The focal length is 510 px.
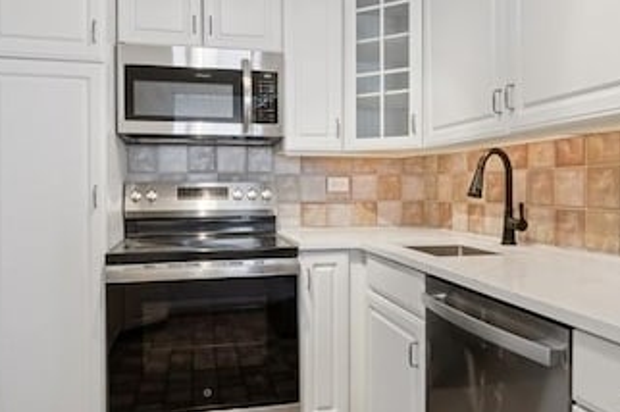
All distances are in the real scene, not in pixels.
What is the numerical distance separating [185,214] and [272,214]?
44 centimetres

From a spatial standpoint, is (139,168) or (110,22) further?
(139,168)

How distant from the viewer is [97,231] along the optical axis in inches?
76.9

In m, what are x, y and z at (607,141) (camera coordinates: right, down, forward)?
(0.98, -0.22, 1.70)

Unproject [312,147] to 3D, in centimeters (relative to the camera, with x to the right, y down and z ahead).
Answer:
(1, -29, 244)

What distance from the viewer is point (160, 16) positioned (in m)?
2.20

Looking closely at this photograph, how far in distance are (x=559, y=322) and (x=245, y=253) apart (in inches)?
48.2

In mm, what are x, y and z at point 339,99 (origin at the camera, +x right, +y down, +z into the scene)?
(142, -531, 2456)

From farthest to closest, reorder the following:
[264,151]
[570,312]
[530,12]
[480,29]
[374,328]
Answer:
[264,151]
[374,328]
[480,29]
[530,12]
[570,312]

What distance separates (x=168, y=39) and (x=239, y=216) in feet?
3.00

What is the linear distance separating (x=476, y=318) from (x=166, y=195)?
1624 mm

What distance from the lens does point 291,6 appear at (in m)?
2.37

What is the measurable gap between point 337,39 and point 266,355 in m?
1.50

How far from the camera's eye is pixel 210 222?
251 centimetres

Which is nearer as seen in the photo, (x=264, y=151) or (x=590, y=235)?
(x=590, y=235)

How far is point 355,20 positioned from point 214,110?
2.73 feet

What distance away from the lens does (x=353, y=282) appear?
2.25 m

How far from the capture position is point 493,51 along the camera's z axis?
174 centimetres

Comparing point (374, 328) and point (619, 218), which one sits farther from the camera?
point (374, 328)

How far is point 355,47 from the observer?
2445mm

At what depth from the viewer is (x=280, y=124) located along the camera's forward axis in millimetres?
2343

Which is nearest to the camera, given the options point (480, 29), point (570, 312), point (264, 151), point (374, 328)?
point (570, 312)

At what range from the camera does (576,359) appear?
107 cm
